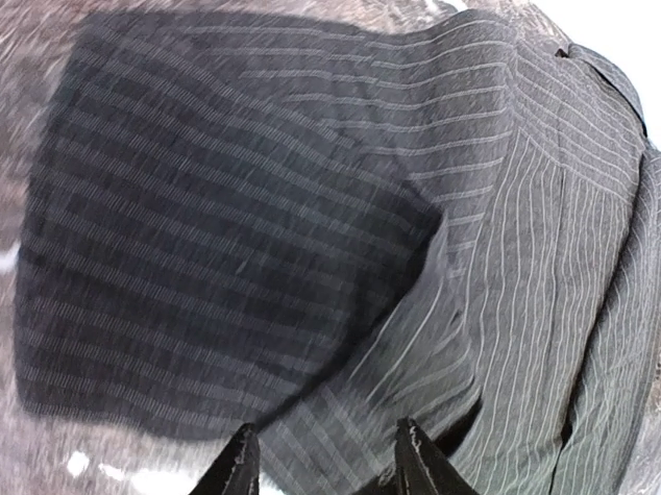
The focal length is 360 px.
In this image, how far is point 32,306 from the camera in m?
0.088

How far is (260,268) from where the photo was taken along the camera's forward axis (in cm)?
12.7

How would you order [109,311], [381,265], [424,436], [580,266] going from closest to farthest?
[424,436], [109,311], [381,265], [580,266]

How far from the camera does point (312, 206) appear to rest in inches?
5.44

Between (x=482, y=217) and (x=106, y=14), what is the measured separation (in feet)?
0.660

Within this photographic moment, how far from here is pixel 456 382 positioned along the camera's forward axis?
0.412 feet

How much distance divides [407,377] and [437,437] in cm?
3.0

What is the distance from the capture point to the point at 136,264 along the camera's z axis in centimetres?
10.8

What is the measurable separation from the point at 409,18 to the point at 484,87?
0.200 ft

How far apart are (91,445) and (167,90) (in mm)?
143

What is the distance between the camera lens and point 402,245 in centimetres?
15.0

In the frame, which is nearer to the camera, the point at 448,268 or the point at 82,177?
the point at 82,177

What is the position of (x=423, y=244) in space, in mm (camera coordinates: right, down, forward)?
(41, -1, 153)

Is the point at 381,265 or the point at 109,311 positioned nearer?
the point at 109,311

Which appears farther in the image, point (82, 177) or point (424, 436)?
point (82, 177)

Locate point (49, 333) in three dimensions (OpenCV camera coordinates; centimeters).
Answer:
(-9.1, 2.8, 8.9)

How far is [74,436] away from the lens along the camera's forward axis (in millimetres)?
101

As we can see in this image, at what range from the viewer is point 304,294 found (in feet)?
0.435

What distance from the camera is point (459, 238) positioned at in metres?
0.161

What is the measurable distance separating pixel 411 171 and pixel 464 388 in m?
0.095

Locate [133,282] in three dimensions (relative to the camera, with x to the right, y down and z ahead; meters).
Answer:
(-0.066, 0.012, 0.107)

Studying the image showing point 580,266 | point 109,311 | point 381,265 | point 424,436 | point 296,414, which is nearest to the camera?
point 424,436

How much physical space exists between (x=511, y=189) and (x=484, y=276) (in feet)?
0.170
